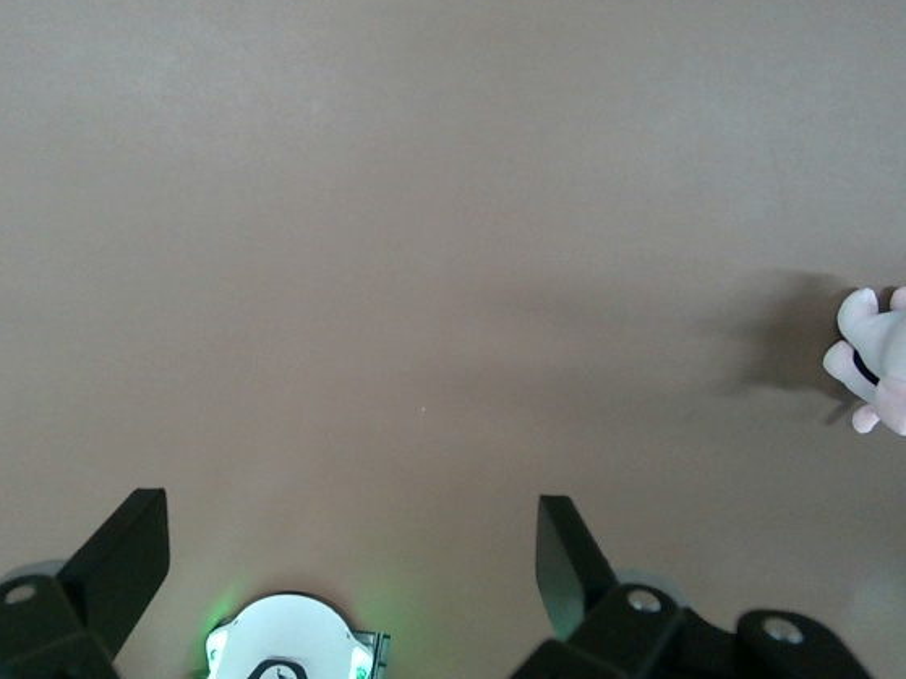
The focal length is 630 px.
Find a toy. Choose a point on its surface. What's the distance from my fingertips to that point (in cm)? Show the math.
Where the fingertips would meet: at (352, 534), depth ≈ 16.4 cm
Toy: at (867, 362), depth ≈ 56.8 cm
Forward = object depth − fingertip depth = 56.8 − 16.4 = 40.4 cm
Right of the fingertips ≈ 44.5 cm
Down from the fingertips ≈ -0.3 cm
Total distance = √(forward² + right² + down²) = √(40.4² + 44.5² + (-0.3)²) = 60.1 cm
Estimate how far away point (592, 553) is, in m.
0.122
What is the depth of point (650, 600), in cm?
10.4
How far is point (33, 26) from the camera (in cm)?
58.4
